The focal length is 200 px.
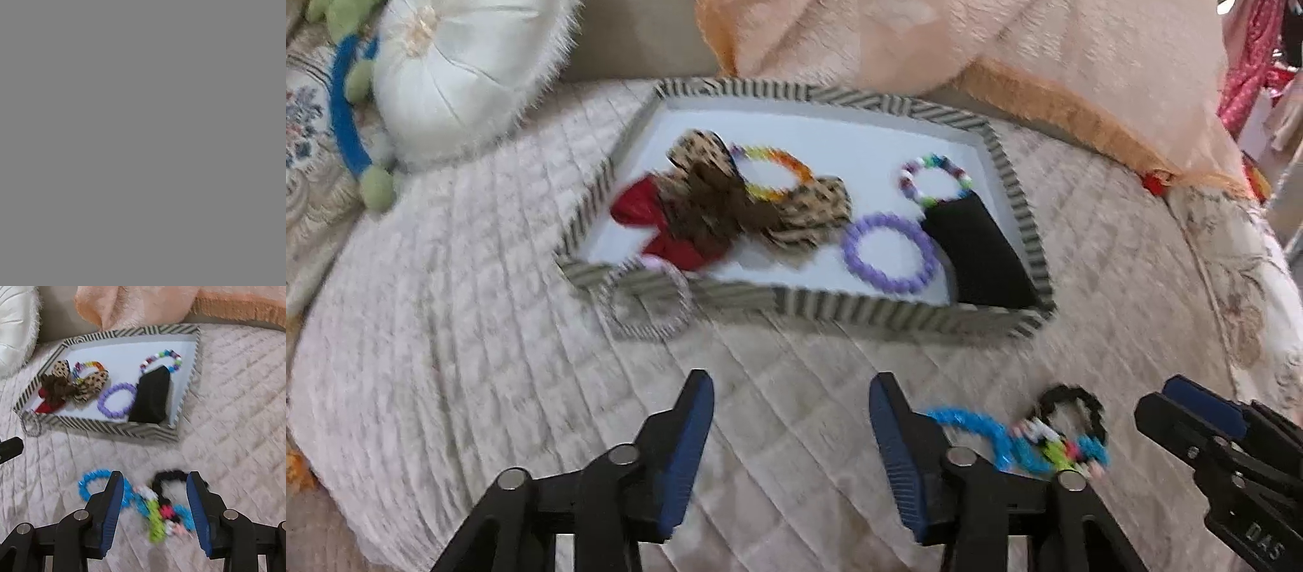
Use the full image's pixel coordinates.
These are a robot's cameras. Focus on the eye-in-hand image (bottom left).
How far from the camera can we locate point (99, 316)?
0.462 metres

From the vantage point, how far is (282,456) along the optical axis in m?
0.185

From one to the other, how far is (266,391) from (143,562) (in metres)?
0.268

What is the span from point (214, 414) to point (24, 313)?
0.571 m

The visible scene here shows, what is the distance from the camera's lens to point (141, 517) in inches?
7.67

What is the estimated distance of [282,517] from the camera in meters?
0.149

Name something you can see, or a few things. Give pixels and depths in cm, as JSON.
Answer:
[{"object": "striped tray", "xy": [99, 424], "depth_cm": 25.1}, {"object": "quilt", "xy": [262, 440], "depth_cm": 20.5}]

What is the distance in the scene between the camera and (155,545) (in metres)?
0.173

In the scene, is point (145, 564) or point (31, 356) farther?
point (31, 356)

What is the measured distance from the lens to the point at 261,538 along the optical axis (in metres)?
0.061

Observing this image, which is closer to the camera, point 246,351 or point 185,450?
point 185,450

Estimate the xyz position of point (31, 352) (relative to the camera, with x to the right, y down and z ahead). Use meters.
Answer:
(-0.346, -0.233, 0.510)

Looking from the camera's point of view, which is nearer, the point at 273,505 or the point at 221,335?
the point at 273,505

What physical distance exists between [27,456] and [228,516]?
1.072 feet

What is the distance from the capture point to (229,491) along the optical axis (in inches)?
7.31

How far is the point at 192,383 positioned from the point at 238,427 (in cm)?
9.9

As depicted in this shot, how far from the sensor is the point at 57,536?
6.4 cm

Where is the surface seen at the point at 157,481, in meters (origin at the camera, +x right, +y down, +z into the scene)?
(0.015, 0.054, 0.199)
